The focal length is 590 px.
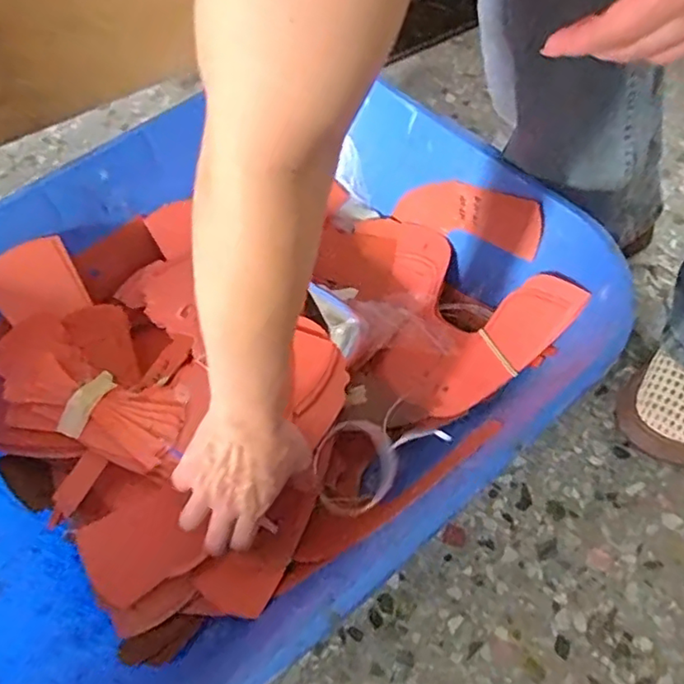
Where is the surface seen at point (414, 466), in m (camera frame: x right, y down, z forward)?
(0.068, 0.118, 0.559)

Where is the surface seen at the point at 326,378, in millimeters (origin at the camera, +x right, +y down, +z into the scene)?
(-14, 35, 560)

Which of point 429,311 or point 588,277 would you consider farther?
point 429,311

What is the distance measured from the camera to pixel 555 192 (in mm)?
544

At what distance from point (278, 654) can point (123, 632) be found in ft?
0.64

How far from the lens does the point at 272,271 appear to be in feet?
1.01

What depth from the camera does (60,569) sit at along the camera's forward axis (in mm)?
516

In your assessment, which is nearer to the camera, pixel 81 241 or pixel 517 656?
pixel 517 656

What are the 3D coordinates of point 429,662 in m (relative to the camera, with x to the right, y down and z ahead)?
(0.076, 0.278, 0.512)

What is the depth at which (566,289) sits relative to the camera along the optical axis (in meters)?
0.55

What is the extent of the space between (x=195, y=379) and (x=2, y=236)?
0.834 ft

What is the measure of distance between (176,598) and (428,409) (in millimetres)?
291

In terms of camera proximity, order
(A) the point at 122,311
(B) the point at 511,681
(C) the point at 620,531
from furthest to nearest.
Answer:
(A) the point at 122,311, (C) the point at 620,531, (B) the point at 511,681

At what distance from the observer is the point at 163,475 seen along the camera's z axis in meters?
0.50

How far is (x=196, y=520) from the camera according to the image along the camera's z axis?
0.47 m

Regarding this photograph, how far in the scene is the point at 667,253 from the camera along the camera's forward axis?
2.374 ft

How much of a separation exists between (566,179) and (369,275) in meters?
0.23

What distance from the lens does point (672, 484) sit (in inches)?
22.69

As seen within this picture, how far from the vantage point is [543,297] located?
1.849 feet

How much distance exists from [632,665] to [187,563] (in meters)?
0.39

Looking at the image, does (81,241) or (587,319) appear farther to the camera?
(81,241)

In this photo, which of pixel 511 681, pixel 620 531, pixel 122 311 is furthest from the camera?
pixel 122 311
